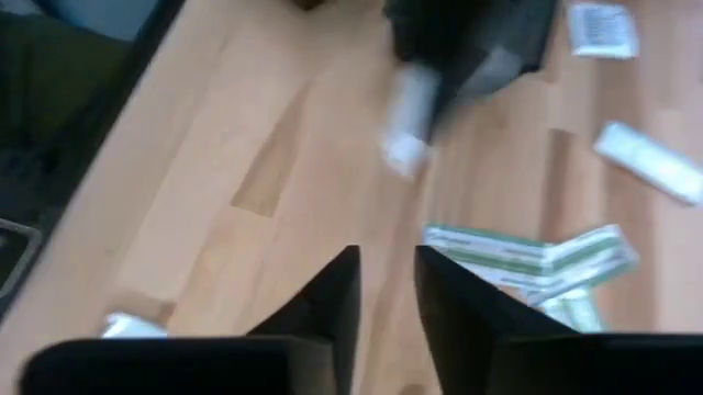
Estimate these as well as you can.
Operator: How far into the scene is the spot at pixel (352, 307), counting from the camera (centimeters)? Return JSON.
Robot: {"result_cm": 7.9}
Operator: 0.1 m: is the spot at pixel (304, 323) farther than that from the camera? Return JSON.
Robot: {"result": false}
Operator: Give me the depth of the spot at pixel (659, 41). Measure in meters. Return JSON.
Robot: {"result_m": 0.313}
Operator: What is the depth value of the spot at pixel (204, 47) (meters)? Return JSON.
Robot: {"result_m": 0.284}
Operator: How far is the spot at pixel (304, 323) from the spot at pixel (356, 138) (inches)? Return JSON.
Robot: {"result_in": 8.5}
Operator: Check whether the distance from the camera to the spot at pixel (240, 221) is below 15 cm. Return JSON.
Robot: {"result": false}
